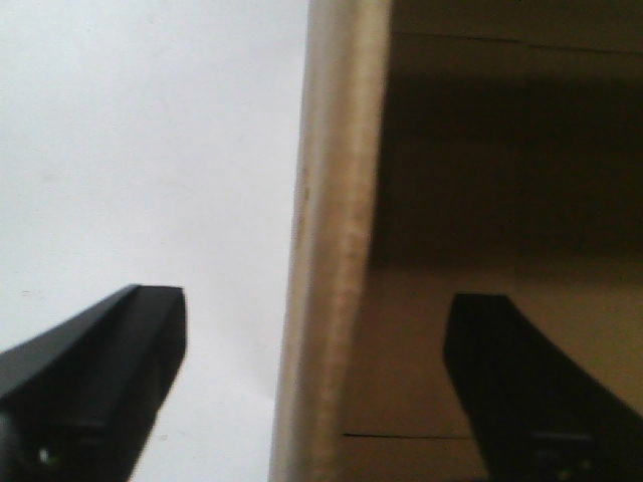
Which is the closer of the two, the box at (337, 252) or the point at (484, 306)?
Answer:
The box at (337, 252)
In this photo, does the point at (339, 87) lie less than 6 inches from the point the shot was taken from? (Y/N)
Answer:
Y
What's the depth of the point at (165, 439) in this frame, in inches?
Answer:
13 inches
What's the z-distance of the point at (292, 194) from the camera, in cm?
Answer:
32 centimetres
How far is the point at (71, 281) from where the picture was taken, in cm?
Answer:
31 centimetres
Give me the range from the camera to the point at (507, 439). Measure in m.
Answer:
0.08 metres
